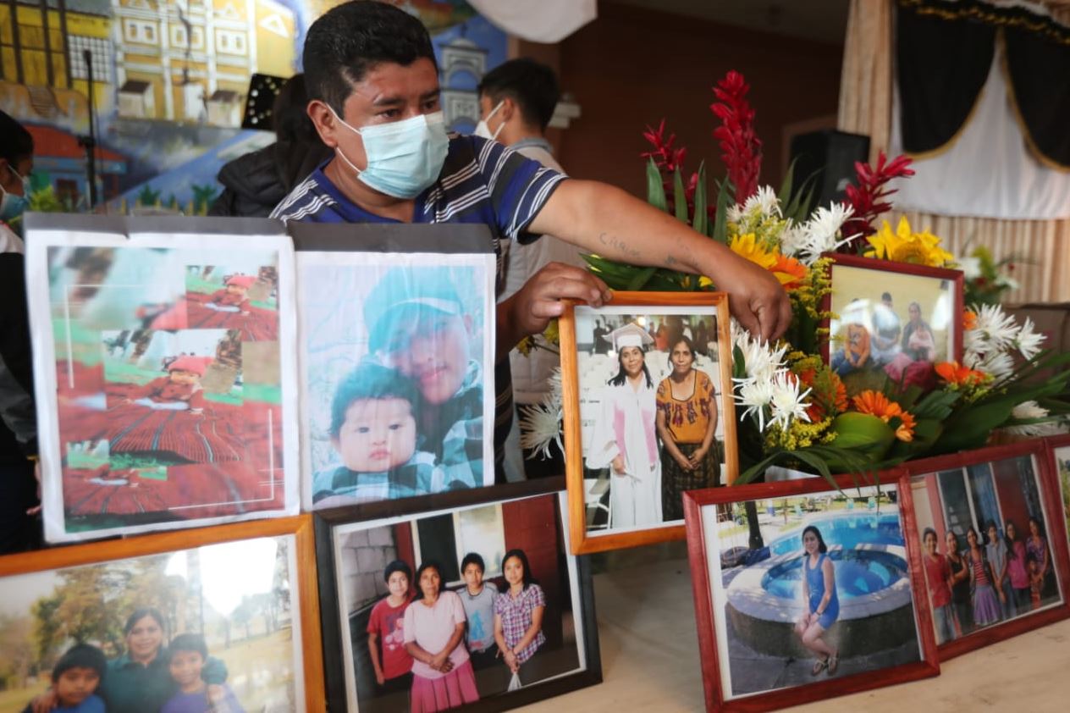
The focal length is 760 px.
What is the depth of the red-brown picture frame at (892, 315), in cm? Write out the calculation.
Endpoints: (822, 346), (962, 347)
Actual span ≈ 19.7 cm
Span in the image = √((962 - 822)² + (347 - 346)²) = 140 px
Depth = focal length × actual span / span in the image = 760 × 19.7 / 140 = 106.9 cm
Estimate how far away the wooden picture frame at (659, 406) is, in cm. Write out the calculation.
Endpoints: (644, 292), (644, 546)
Actual span ≈ 27.0 cm
Span in the image = 546 - 292 = 254 px
Depth = focal length × actual span / span in the image = 760 × 27.0 / 254 = 80.8 cm
